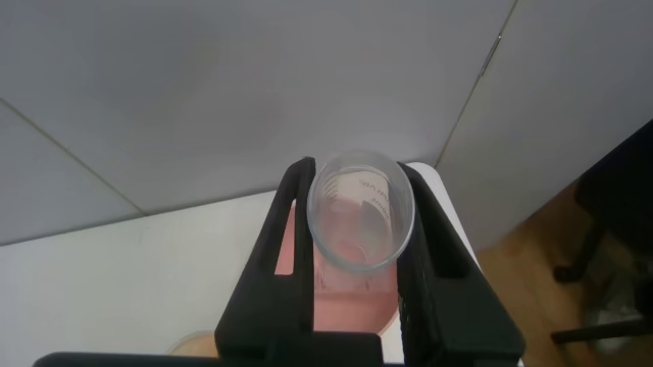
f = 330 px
- range to pixel (x=66, y=47): 0.21 m
- pixel (x=69, y=196) z distance from camera: 0.36 m
- 3D distance between pixel (x=154, y=126) and pixel (x=607, y=313): 1.20 m
- pixel (x=607, y=313) depth (from camera): 0.92 m
- pixel (x=66, y=147) distance from viewpoint: 0.29 m
- point-to-point distance pixel (x=69, y=196)–pixel (x=570, y=114): 0.62 m
